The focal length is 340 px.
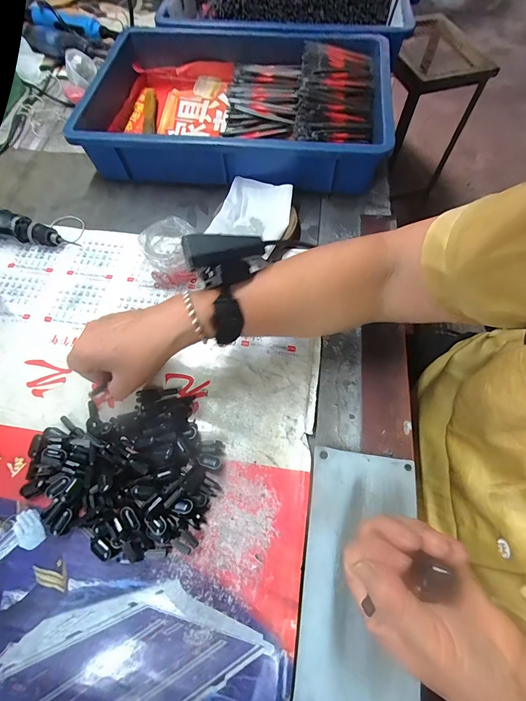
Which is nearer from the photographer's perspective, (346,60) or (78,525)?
(78,525)

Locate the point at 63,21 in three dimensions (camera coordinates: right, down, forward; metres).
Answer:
(-0.375, -0.619, 0.640)

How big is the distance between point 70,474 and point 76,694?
16.6 cm

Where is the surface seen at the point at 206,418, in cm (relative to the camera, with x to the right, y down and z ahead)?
(-5.9, 7.1, 35.5)

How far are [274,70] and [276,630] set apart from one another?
0.737 meters

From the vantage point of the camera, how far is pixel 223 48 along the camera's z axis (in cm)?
59.4

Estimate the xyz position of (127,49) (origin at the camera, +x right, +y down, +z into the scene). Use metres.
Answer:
(-0.229, -0.510, 0.577)

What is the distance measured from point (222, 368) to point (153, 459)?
11.8 cm

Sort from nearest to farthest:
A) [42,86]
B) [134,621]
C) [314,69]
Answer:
[134,621] → [314,69] → [42,86]

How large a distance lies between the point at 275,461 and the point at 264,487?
26 mm

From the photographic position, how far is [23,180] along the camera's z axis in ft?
1.718

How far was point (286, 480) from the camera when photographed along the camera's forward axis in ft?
1.068

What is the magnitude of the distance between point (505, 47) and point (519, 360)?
2.727 m

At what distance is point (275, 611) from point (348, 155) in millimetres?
486

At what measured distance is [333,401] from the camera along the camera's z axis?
36.0 cm

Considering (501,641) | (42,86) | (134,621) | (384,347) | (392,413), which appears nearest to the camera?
(501,641)

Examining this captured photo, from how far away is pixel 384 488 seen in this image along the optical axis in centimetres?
31.2

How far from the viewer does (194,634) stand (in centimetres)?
27.9

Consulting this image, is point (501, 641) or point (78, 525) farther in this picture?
point (78, 525)

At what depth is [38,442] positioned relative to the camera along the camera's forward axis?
1.111 ft

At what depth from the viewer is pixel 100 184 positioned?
0.521 metres

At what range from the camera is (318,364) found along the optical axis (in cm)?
37.7
